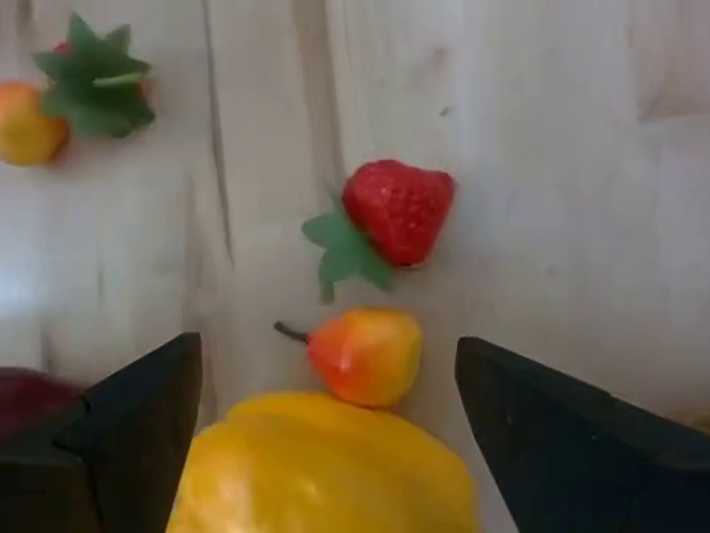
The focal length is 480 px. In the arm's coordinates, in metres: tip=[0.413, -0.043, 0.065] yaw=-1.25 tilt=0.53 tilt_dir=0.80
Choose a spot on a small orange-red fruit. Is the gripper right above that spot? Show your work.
Small orange-red fruit: at (367, 356)
Spot straight below the gripper: (346, 350)
Offset right in the picture ≈ 0.006 m
Offset up in the picture ≈ -0.001 m
Picture right, in the arm's axes = (cos(yaw), sin(yaw)) = (cos(-1.25), sin(-1.25)) = (0.315, -0.949)
Picture up, in the arm's axes = (-sin(yaw), cos(yaw)) = (0.949, 0.315)
Move = offset right * picture right + offset up * picture up = 0.006 * (0.315, -0.949) + (-0.001) * (0.949, 0.315) = (0.001, -0.006) m
Goal = tip + move = (0.413, -0.043) + (0.001, -0.006) = (0.414, -0.049) m
Length of the move = sqrt(0.001^2 + (-0.006)^2) = 0.006 m
Lined up (within 0.02 m)? 0.006 < 0.02, so yes
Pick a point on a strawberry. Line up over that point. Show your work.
Strawberry: at (400, 210)
Spot straight below the gripper: (346, 350)
Offset right in the picture ≈ 0.016 m
Offset up in the picture ≈ 0.038 m
Picture right, in the arm's axes = (cos(yaw), sin(yaw)) = (cos(-1.25), sin(-1.25)) = (0.315, -0.949)
Picture up, in the arm's axes = (-sin(yaw), cos(yaw)) = (0.949, 0.315)
Move = offset right * picture right + offset up * picture up = 0.016 * (0.315, -0.949) + 0.038 * (0.949, 0.315) = (0.041, -0.003) m
Goal = tip + move = (0.413, -0.043) + (0.041, -0.003) = (0.454, -0.046) m
Length of the move = sqrt(0.041^2 + (-0.003)^2) = 0.041 m
Lined up already (within 0.02 m)? 0.041 >= 0.02, so no
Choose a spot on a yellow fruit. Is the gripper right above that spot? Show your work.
Yellow fruit: at (320, 467)
Spot straight below the gripper: (346, 350)
Offset right in the picture ≈ -0.002 m
Offset up in the picture ≈ -0.024 m
Picture right, in the arm's axes = (cos(yaw), sin(yaw)) = (cos(-1.25), sin(-1.25)) = (0.315, -0.949)
Picture up, in the arm's axes = (-sin(yaw), cos(yaw)) = (0.949, 0.315)
Move = offset right * picture right + offset up * picture up = -0.002 * (0.315, -0.949) + (-0.024) * (0.949, 0.315) = (-0.023, -0.006) m
Goal = tip + move = (0.413, -0.043) + (-0.023, -0.006) = (0.390, -0.049) m
Length of the move = sqrt((-0.023)^2 + (-0.006)^2) = 0.024 m
Lined up (within 0.02 m)? 0.024 >= 0.02, so no
